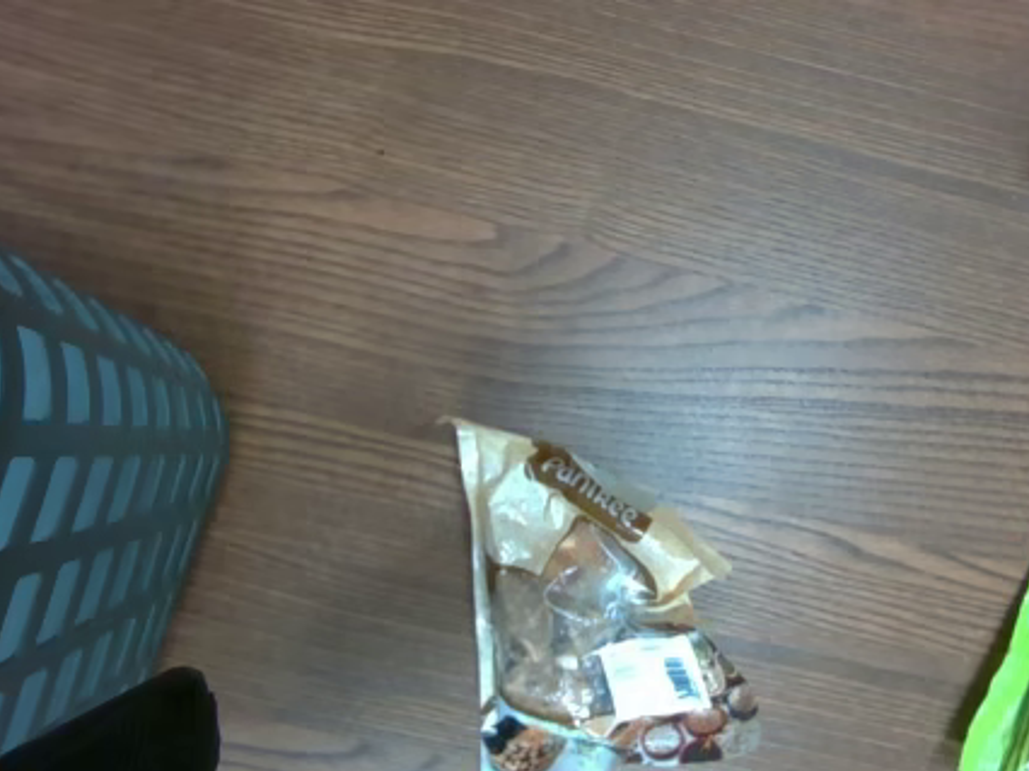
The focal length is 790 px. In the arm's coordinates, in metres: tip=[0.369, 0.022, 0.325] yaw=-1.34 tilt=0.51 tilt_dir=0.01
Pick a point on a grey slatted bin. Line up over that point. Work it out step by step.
Grey slatted bin: at (32, 419)
Going straight down, the gripper lands at: (544, 525)
Error right in the image ≈ -0.143 m
Error up in the image ≈ 0.042 m
Image right, in the arm's axes = (cos(yaw), sin(yaw)) = (cos(-1.34), sin(-1.34)) = (0.229, -0.973)
Image up, in the arm's axes = (-sin(yaw), cos(yaw)) = (0.973, 0.229)
Move = error right × image right + error up × image up = -0.143 × (0.229, -0.973) + 0.042 × (0.973, 0.229) = (0.008, 0.149) m
Target = tip + move = (0.369, 0.022) + (0.008, 0.149) = (0.377, 0.171) m
Length of the move = √(0.008² + 0.149²) = 0.149 m
Lined up before moving (within 0.02 m)? 0.149 ≥ 0.02, so no
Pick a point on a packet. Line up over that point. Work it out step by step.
Packet: at (612, 690)
Going straight down, the gripper lands at: (544, 525)
Error right in the image ≈ 0.033 m
Error up in the image ≈ -0.081 m
Image right, in the arm's axes = (cos(yaw), sin(yaw)) = (cos(-1.34), sin(-1.34)) = (0.229, -0.973)
Image up, in the arm's axes = (-sin(yaw), cos(yaw)) = (0.973, 0.229)
Move = error right × image right + error up × image up = 0.033 × (0.229, -0.973) + (-0.081) × (0.973, 0.229) = (-0.071, -0.051) m
Target = tip + move = (0.369, 0.022) + (-0.071, -0.051) = (0.298, -0.029) m
Length of the move = √((-0.071)² + (-0.051)²) = 0.087 m
Lined up before moving (within 0.02 m)? 0.087 ≥ 0.02, so no
